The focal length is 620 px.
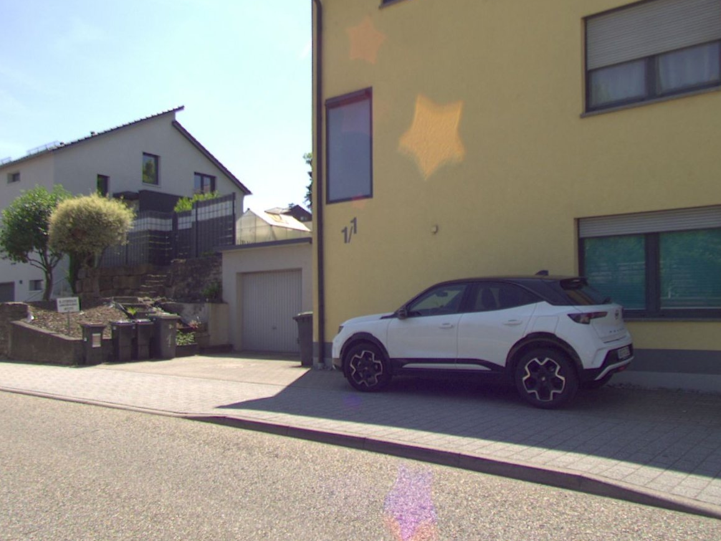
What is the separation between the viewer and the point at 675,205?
8.38m

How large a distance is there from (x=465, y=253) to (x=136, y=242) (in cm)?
1429

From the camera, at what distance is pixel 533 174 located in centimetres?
956

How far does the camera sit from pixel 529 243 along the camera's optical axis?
375 inches

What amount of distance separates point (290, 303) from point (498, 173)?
25.5 ft

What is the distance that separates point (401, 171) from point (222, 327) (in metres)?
8.23

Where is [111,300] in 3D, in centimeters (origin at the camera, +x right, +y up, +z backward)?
(-723, -85, -1794)

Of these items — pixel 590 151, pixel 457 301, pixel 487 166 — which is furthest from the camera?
pixel 487 166

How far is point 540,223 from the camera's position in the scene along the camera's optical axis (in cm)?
946

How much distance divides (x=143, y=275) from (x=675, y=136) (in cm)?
1632

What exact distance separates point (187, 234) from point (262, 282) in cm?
515

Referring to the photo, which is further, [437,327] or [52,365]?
[52,365]

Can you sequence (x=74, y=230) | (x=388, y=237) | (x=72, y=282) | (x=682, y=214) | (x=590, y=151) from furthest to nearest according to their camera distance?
(x=72, y=282), (x=74, y=230), (x=388, y=237), (x=590, y=151), (x=682, y=214)

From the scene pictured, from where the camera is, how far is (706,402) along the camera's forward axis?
7.41 metres

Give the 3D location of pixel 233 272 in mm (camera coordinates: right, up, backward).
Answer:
(-3518, -68, -17137)

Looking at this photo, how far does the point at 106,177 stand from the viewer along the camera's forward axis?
2813 centimetres

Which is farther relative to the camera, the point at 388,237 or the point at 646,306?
the point at 388,237

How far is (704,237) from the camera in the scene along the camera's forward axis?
8.33 meters

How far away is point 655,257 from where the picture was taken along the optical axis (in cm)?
863

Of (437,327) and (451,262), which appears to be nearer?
(437,327)

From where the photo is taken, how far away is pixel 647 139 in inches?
340

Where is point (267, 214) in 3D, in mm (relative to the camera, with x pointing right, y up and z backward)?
(-3238, 1883, -21589)

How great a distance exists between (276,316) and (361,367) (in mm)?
8155
